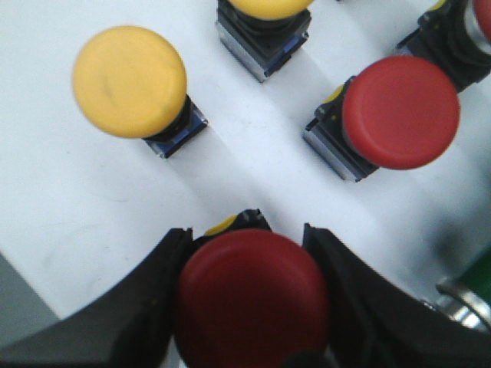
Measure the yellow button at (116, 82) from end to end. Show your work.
True size ≈ 3.8 cm
Endpoints: (72, 82), (186, 82)
Size in the image = 186 − 72 = 114 px
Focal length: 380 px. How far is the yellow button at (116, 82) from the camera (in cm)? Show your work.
Distance from the camera = focal length × true size ÷ size in the image = 380 × 3.8 ÷ 114 = 12.7 cm
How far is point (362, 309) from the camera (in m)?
0.08
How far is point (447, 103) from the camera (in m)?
0.12
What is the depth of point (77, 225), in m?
0.20
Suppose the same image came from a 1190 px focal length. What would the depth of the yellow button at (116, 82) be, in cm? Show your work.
Distance from the camera = focal length × true size ÷ size in the image = 1190 × 3.8 ÷ 114 = 39.7 cm
